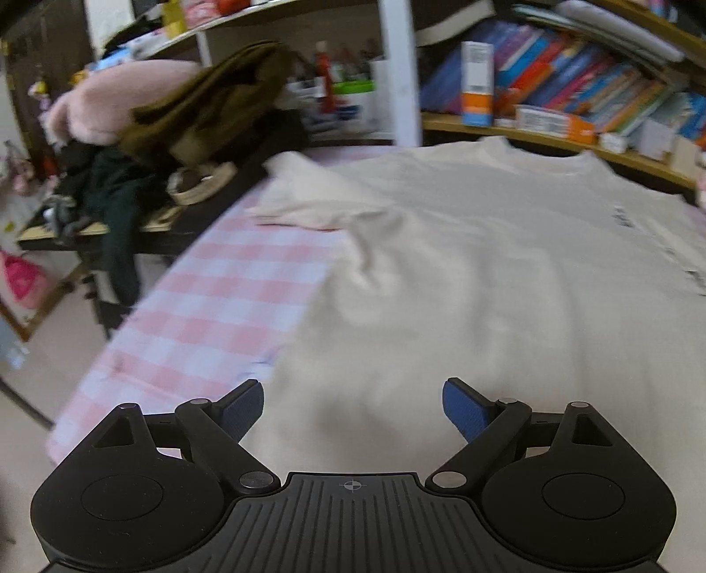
- How far does the camera sit from point [347, 310]?
- 23.9 cm
- From where this photo was taken, how far away is point [467, 316]?
- 22.1 cm
- the depth at the pink checked sheet at pixel [212, 300]?
- 27.0 cm
- Depth-wise, the cream T-shirt at pixel [463, 247] or point [193, 46]: which comes first?
- the cream T-shirt at pixel [463, 247]
- Determine whether point [523, 359] is located at a distance greater than 40 cm from the camera.
- no
- How far away from the viewer does point [496, 381] sit?
- 18.2 cm
- I want the one farther from the camera, point [306, 280] or point [149, 186].
- point [149, 186]
